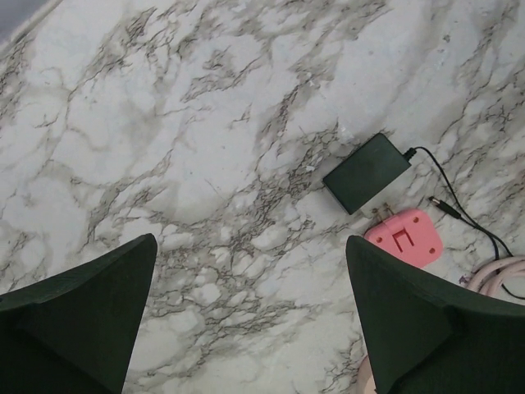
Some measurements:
**Question:** If a printer prints this photo starting from its bottom edge, which of the pink square socket block located at (407, 234) or the black adapter located at (372, 166) gets printed first?
**Answer:** the pink square socket block

**Question:** I want a half-size crop that includes the black adapter located at (372, 166). Which half do I discard, right or left?
**Answer:** left

**Question:** Is there more horizontal room between the black adapter located at (372, 166) and the left edge of the photo than between it and the right edge?
**Answer:** yes

**Question:** Scrolling through this picture from its upper end, which of the black adapter located at (372, 166) or the pink square socket block located at (407, 234) do you come across first?
**Answer:** the black adapter

